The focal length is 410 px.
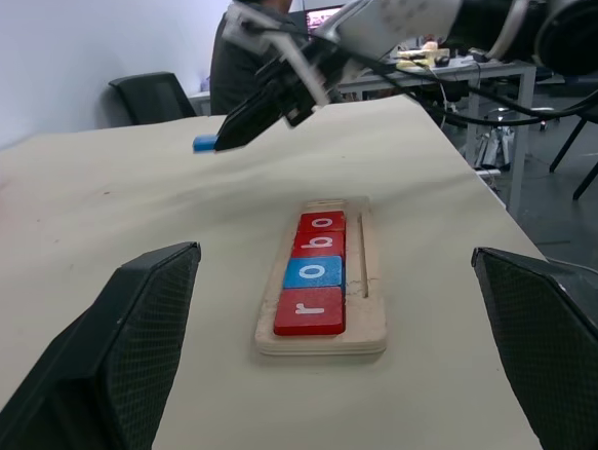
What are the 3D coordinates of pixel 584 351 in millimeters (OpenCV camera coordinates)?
(44, 20, 61)

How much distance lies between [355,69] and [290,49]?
52 millimetres

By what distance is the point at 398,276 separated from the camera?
0.22 m

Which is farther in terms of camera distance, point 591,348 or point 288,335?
point 288,335

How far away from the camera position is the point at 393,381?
6.12 inches

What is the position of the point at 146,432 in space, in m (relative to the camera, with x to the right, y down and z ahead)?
(-0.027, 0.036, 0.070)

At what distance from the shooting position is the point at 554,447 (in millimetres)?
68

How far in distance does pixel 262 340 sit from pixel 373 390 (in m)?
0.05

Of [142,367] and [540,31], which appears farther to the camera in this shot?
[540,31]

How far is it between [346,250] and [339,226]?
26 millimetres

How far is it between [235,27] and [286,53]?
0.190 feet

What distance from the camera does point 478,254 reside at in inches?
3.92

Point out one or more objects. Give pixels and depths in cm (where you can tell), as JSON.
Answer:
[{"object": "tray", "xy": [368, 325], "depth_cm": 17.6}, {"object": "seated person", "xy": [229, 80]}]

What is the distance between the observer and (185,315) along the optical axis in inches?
3.61

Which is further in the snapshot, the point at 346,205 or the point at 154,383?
the point at 346,205

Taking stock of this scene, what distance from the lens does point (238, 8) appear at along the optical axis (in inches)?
12.76

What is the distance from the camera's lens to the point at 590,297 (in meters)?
0.07

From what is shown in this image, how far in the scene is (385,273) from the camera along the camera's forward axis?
0.726 ft
